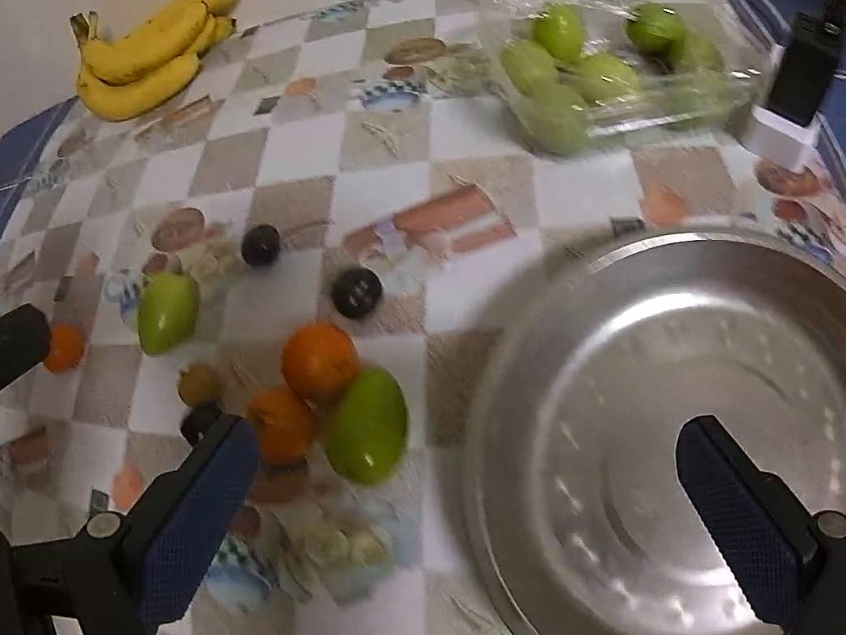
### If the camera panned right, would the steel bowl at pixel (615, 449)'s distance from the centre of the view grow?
no

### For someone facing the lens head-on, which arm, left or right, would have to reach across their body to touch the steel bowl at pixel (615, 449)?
right

